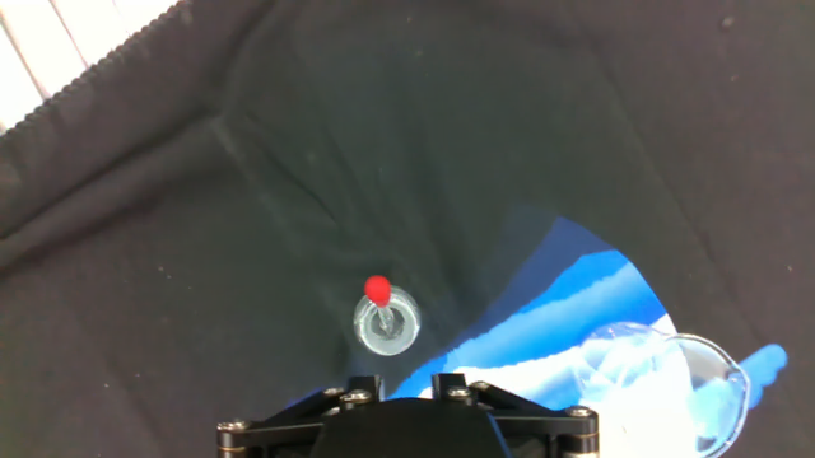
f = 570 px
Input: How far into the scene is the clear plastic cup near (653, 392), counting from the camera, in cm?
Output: 44.8
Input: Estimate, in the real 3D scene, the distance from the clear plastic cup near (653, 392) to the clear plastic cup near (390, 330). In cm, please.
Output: 22.4
